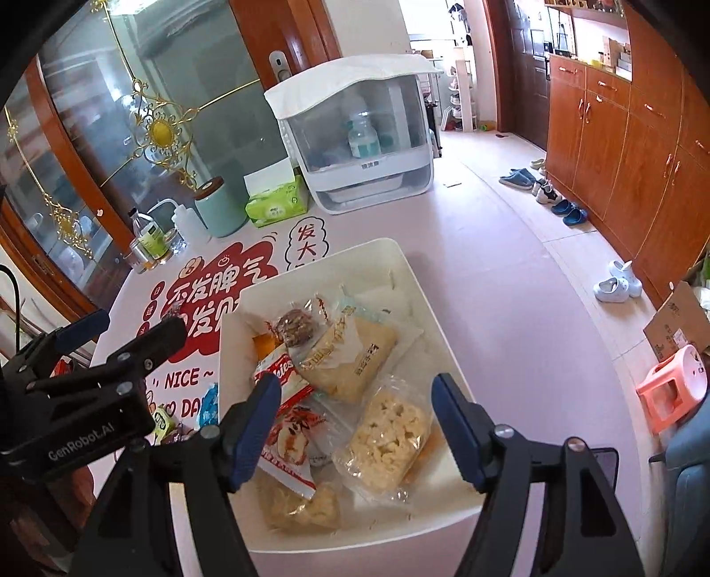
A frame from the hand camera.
### Camera distance of the surface at (498, 133) (millimeters)? A rough figure will do. Don't use digits.
two thousand one hundred eighty-eight millimetres

### Estimate the distance from the camera to the white bin seen at (409, 277). I need it in millimeters. A rough figure will do. Don't use digits.
two hundred ninety-seven millimetres

### What distance separates the surface at (360, 353) from the camera (millimeters)? A rough figure will do. Don't use digits.
two hundred eighty-nine millimetres

### What's the distance from my viewpoint to the surface at (487, 297) (millimeters)? A rough figure will do. Don't use digits.
three hundred thirty-nine millimetres

### From the surface at (487, 297), how far is the white bin seen at (409, 277) (millimeters)? A rough figure will do. Don't use digits.
one hundred twenty-eight millimetres

